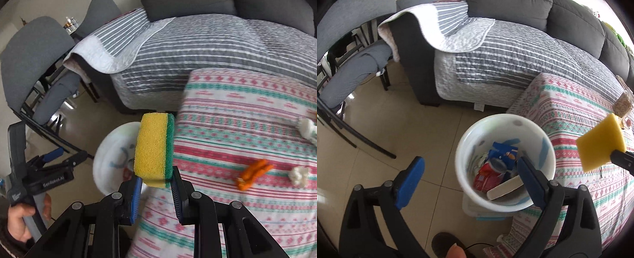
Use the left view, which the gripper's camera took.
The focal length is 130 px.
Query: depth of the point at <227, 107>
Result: Around 23.9 centimetres.
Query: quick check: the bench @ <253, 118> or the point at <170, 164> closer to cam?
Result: The point at <170, 164>.
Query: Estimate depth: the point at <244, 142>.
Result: Around 19.2 centimetres.
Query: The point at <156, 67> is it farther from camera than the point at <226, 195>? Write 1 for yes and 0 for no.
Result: 1
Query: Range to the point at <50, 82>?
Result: Around 142.3 centimetres.
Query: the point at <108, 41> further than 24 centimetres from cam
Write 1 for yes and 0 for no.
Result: 1
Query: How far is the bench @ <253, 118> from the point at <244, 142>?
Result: Around 5.8 centimetres.
